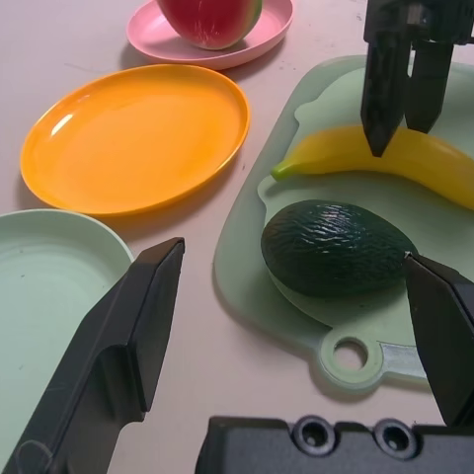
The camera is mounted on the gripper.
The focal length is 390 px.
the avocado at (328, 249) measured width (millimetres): 52
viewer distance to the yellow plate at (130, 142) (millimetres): 363
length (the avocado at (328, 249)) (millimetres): 87
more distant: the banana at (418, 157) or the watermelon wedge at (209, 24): watermelon wedge
